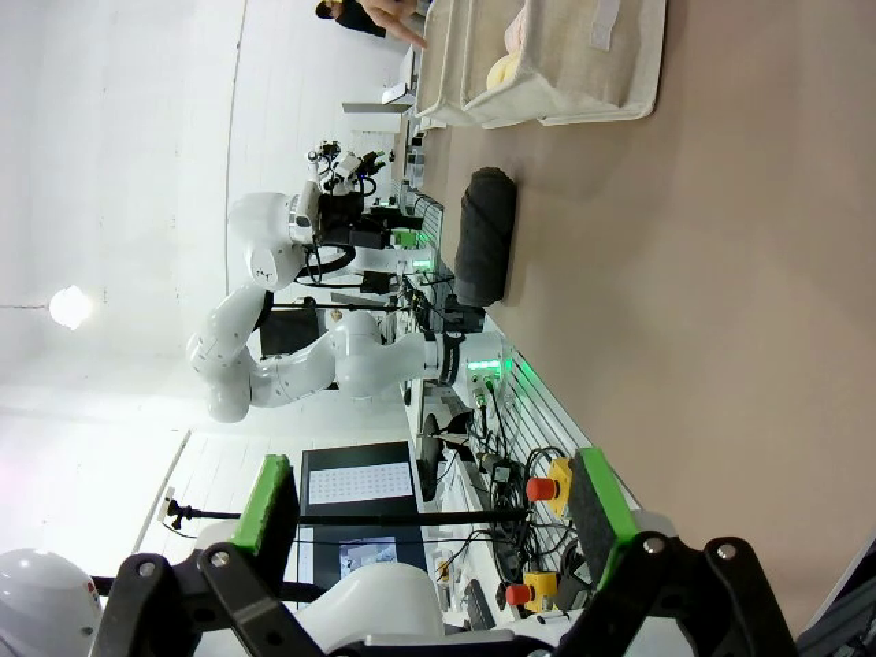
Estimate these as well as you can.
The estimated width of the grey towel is 8.1 cm.
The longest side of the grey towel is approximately 21.4 cm.
